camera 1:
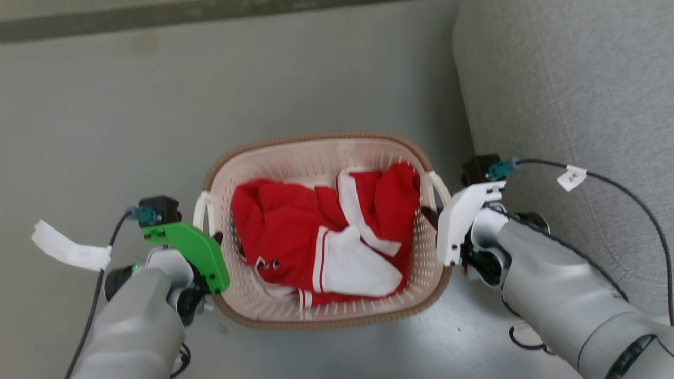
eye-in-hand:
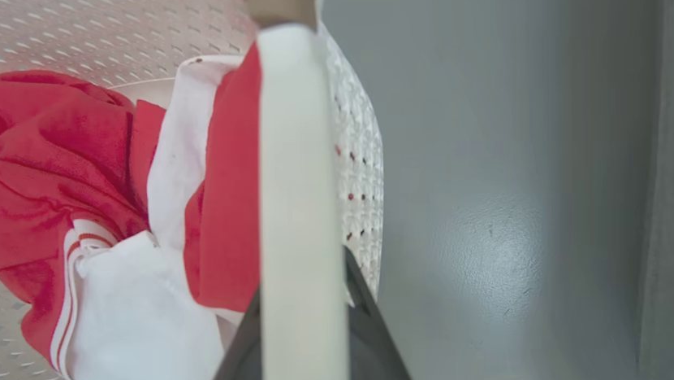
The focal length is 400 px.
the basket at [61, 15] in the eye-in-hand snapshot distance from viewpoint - 189 mm
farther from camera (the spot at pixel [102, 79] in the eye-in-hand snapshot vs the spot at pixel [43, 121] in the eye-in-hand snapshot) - The spot at pixel [102, 79] in the eye-in-hand snapshot
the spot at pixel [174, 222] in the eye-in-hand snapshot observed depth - 154 mm
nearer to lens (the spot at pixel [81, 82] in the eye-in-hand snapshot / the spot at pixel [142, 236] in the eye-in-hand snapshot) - The spot at pixel [142, 236] in the eye-in-hand snapshot
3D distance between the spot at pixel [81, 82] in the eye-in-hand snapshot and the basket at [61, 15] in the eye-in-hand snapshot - 33 mm
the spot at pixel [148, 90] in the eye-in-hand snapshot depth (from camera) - 225 mm
